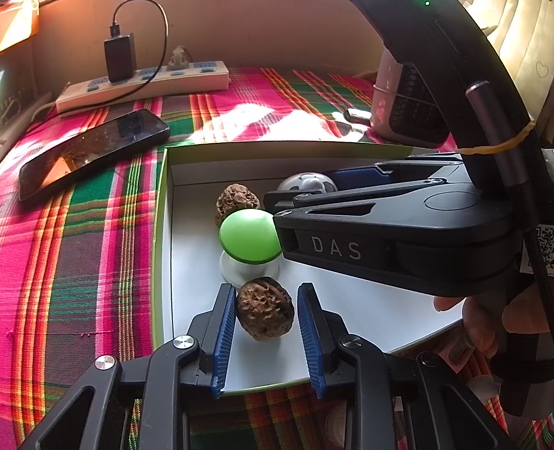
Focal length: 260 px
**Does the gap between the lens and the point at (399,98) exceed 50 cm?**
Nope

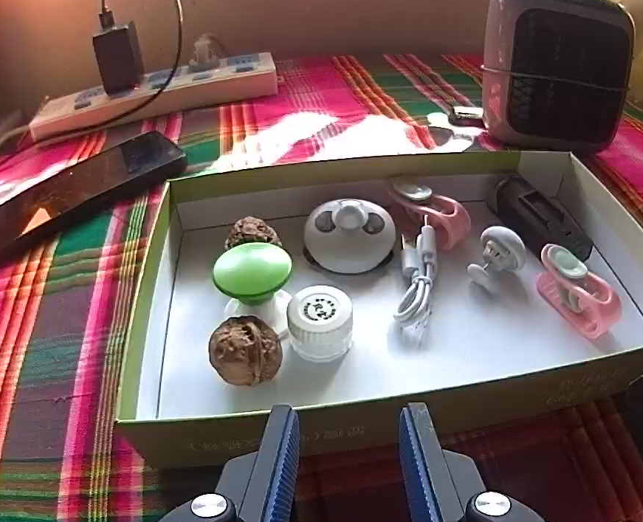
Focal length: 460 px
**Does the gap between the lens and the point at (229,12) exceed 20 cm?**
Yep

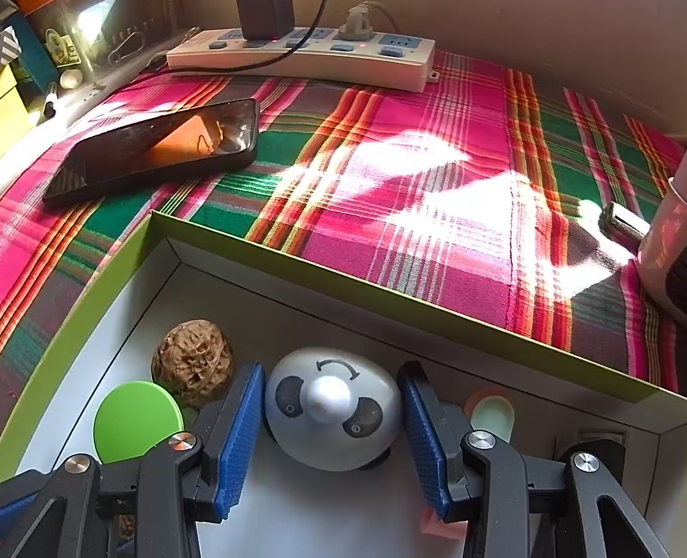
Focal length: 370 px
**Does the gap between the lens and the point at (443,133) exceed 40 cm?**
Nope

